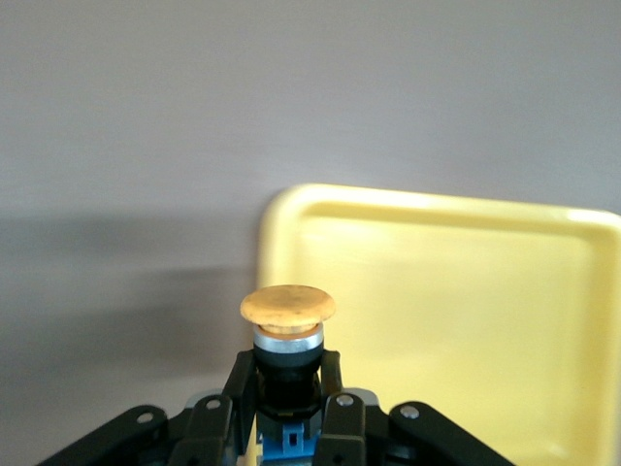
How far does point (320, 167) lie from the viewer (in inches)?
11.74

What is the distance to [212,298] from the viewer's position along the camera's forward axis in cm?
28.7

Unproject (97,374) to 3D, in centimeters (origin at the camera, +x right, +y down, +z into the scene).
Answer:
(-15.8, 10.2, 27.3)

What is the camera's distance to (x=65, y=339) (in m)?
0.27

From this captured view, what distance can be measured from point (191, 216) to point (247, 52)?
13.0 cm

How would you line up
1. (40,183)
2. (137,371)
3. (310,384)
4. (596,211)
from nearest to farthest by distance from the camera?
(310,384), (40,183), (137,371), (596,211)

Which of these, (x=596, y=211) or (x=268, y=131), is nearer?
(x=268, y=131)

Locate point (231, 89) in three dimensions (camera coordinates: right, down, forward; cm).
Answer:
(-6.1, -10.9, 28.1)

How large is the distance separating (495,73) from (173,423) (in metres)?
0.35

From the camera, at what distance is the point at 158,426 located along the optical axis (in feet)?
0.35

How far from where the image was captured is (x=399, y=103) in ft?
1.01

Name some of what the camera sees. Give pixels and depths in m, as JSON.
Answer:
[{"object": "yellow-capped button", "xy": [288, 306], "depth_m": 0.148}]

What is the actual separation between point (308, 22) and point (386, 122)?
0.10 m

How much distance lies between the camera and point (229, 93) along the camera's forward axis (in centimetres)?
28.1

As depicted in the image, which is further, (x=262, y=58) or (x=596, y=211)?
(x=596, y=211)

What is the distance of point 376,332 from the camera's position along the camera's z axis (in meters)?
0.32

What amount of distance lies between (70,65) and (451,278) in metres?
0.34

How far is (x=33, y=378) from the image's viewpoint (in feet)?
0.87
